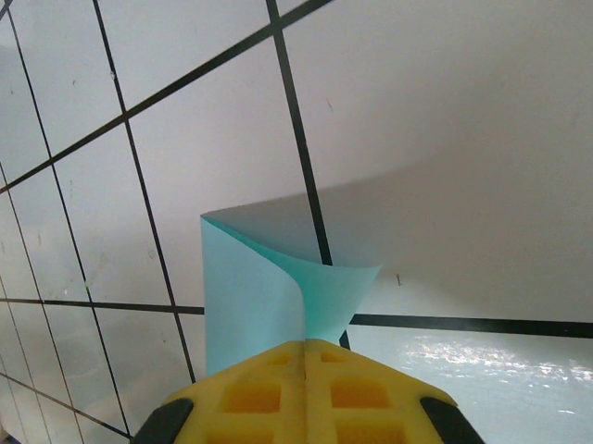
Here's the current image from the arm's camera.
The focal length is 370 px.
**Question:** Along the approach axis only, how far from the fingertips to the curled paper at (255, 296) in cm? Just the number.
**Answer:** 4.9

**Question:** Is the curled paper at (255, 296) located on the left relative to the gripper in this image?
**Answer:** Yep.

